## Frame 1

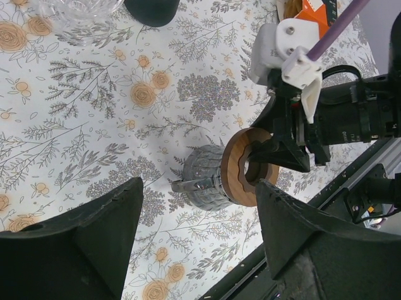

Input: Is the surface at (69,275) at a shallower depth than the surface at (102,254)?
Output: yes
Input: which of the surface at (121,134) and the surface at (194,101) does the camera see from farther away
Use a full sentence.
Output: Between the surface at (121,134) and the surface at (194,101), the object deeper in the scene is the surface at (194,101).
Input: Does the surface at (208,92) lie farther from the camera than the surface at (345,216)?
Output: no
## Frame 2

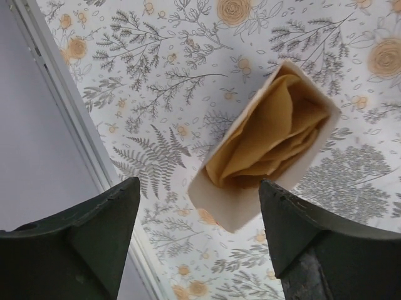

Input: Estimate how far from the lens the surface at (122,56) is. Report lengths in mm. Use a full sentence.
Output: The surface at (122,56) appears at a camera distance of 332 millimetres.
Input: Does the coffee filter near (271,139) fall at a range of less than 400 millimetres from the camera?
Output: yes
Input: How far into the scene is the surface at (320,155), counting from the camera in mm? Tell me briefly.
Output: The scene depth at the surface at (320,155) is 303 millimetres.
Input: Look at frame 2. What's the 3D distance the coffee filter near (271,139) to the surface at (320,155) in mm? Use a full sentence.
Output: The estimated distance from the surface at (320,155) to the coffee filter near (271,139) is 134 millimetres.
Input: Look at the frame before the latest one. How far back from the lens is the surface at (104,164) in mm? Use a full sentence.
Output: The distance from the camera to the surface at (104,164) is 350 millimetres.
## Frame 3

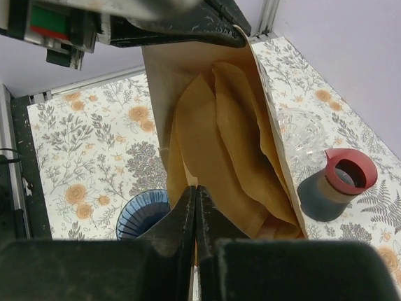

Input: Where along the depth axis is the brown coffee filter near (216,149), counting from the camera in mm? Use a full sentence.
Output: Looking through the camera, the brown coffee filter near (216,149) is about 175 millimetres away.
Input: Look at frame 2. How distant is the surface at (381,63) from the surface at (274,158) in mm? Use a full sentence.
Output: The real-world distance between the surface at (274,158) and the surface at (381,63) is approximately 181 millimetres.
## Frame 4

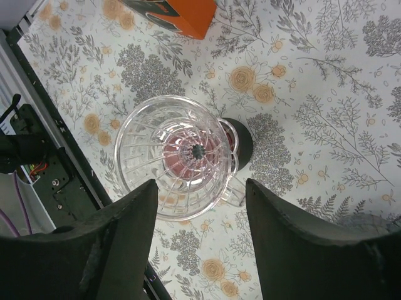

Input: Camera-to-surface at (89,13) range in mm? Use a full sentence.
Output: The surface at (89,13) has a depth from the camera of 464 millimetres.
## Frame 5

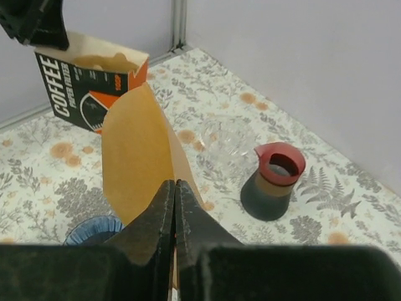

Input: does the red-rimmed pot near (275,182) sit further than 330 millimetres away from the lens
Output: yes
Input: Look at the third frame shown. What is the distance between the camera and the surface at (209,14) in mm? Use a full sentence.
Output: The distance from the camera to the surface at (209,14) is 121 millimetres.
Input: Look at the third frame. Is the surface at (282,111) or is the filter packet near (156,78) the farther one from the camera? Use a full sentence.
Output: Of the surface at (282,111) and the filter packet near (156,78), the one sitting further away is the surface at (282,111).
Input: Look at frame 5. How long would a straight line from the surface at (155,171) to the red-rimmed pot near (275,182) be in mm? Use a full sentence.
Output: As the crow flies, the surface at (155,171) to the red-rimmed pot near (275,182) is 399 millimetres.
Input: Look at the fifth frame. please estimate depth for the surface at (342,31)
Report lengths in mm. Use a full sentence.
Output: From the lens, the surface at (342,31) is about 597 millimetres away.
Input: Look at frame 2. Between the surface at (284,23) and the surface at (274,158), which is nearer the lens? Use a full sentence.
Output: Weighing the surface at (274,158) against the surface at (284,23) for camera distance, the nearer is the surface at (274,158).
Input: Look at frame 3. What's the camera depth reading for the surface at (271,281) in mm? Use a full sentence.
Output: The camera is separated from the surface at (271,281) by 30 millimetres.
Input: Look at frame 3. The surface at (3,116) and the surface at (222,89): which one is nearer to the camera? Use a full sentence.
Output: Between the surface at (3,116) and the surface at (222,89), the lens is nearest to the surface at (222,89).
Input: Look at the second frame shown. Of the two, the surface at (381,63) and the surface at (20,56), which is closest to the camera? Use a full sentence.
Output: For the surface at (381,63) versus the surface at (20,56), closer to the camera is the surface at (381,63).
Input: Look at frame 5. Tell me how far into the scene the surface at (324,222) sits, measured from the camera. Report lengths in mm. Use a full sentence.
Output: Along the camera's viewing axis, the surface at (324,222) is 619 millimetres out.
